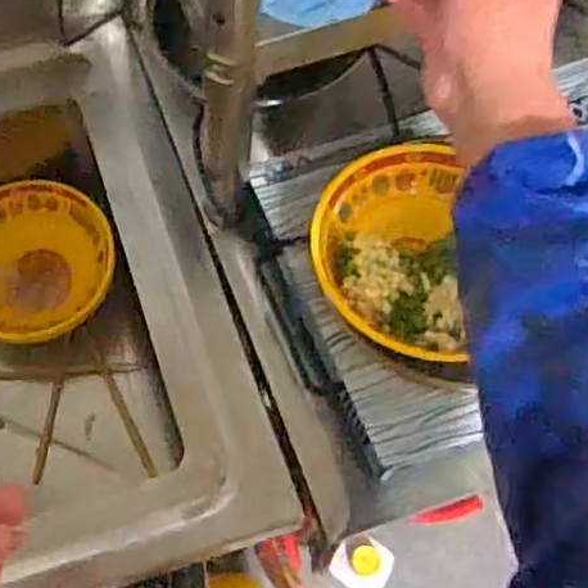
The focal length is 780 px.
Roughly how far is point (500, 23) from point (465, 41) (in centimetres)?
1.9

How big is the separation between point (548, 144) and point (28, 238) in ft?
2.221

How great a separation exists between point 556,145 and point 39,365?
2.229 ft

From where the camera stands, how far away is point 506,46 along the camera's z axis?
0.399 metres

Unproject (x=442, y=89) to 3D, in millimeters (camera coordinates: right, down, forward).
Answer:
(78, -113, 435)

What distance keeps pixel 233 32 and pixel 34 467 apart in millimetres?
570

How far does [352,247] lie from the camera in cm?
60.5

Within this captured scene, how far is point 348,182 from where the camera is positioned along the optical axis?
59.8 cm

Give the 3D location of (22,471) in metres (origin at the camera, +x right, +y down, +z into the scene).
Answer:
(-0.305, 0.197, 0.845)

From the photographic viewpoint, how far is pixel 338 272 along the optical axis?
1.970 ft

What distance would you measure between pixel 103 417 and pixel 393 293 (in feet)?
1.390

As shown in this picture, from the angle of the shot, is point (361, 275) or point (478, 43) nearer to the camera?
point (478, 43)

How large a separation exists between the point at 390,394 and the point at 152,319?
0.224 m

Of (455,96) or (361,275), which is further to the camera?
(361,275)

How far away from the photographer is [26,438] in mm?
857

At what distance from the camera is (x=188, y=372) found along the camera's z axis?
692mm

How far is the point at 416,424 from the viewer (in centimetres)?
60.1

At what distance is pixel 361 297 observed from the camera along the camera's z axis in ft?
1.904

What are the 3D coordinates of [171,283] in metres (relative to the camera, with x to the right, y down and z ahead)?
(-0.113, -0.011, 0.693)

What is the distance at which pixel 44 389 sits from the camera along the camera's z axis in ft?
2.876
